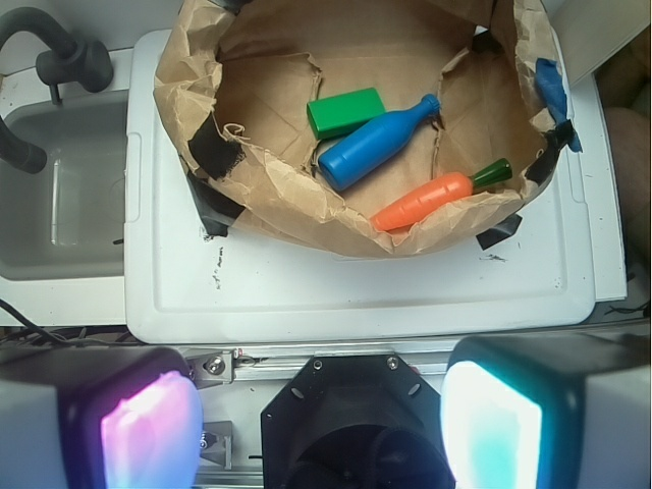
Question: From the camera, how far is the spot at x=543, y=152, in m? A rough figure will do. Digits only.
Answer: 0.17

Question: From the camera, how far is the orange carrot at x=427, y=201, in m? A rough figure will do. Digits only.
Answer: 0.26

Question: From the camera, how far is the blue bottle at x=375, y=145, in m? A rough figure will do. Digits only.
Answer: 0.26

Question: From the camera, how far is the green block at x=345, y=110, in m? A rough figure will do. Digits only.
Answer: 0.27

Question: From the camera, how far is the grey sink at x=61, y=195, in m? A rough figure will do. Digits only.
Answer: 0.38

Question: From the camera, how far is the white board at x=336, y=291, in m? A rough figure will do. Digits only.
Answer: 0.29

